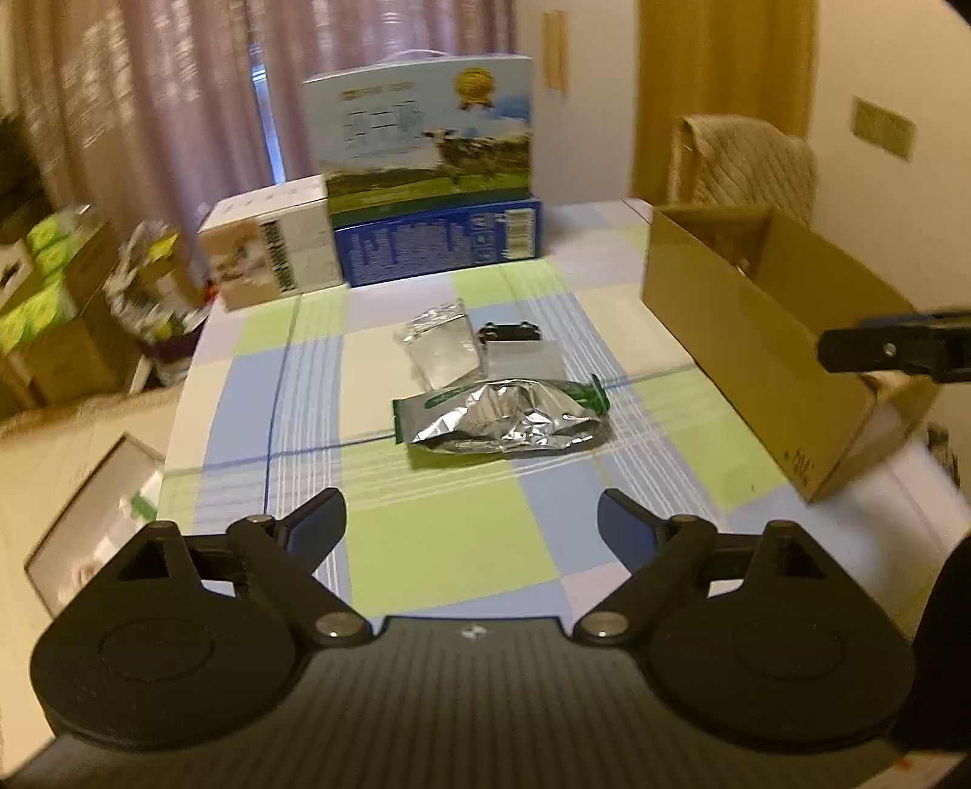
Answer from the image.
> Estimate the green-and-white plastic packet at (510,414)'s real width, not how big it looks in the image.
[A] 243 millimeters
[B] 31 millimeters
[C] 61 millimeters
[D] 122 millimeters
[C] 61 millimeters
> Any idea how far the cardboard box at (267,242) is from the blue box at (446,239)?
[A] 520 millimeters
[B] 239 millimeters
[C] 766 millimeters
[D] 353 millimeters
[B] 239 millimeters
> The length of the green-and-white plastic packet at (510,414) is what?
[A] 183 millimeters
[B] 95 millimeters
[A] 183 millimeters
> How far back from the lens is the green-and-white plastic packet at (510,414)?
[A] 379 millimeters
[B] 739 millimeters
[A] 379 millimeters
